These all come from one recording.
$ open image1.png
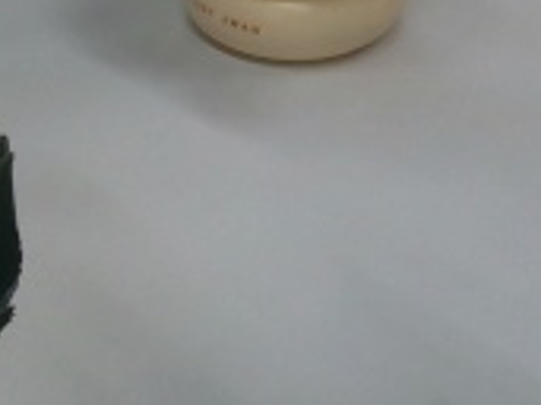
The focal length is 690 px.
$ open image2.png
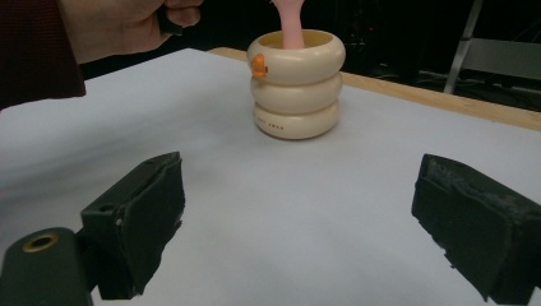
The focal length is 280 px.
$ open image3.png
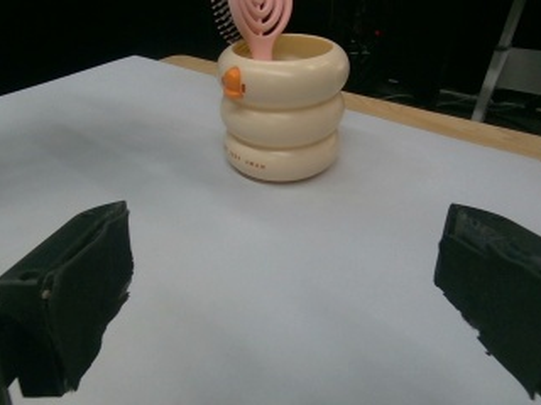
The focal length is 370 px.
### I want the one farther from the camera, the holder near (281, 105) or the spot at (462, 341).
the holder near (281, 105)

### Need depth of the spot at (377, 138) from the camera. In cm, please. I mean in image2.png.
30.4 cm

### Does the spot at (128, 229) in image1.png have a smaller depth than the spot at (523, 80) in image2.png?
yes

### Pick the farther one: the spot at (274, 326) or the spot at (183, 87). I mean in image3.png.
the spot at (183, 87)

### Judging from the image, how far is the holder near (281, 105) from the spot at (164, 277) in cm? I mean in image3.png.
14.3 cm

